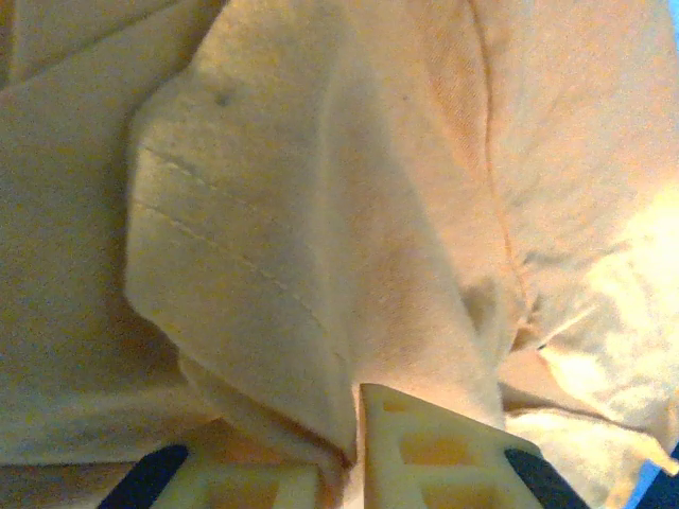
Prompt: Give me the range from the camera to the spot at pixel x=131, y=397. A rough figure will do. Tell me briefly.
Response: In camera coordinates, the spot at pixel x=131, y=397 has a depth of 3 in.

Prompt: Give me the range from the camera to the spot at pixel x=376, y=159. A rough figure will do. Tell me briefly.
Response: In camera coordinates, the spot at pixel x=376, y=159 has a depth of 4 in.

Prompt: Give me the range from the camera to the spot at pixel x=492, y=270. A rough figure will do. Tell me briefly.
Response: In camera coordinates, the spot at pixel x=492, y=270 has a depth of 6 in.

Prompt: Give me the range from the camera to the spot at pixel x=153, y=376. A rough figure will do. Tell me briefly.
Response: In camera coordinates, the spot at pixel x=153, y=376 has a depth of 3 in.

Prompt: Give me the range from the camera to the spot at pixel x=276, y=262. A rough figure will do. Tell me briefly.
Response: In camera coordinates, the spot at pixel x=276, y=262 has a depth of 3 in.

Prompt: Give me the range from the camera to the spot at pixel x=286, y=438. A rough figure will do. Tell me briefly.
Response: In camera coordinates, the spot at pixel x=286, y=438 has a depth of 3 in.

